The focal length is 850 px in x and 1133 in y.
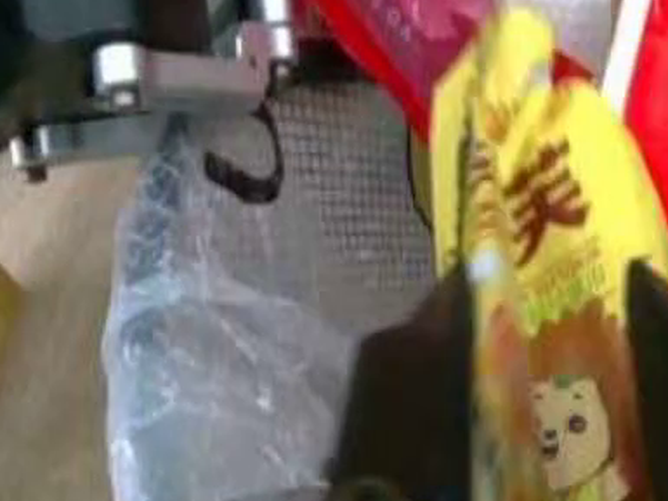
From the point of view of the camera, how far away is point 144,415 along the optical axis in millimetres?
165

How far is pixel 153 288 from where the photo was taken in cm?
17.6

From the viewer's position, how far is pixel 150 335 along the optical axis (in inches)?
6.73

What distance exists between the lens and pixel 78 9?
0.186 meters

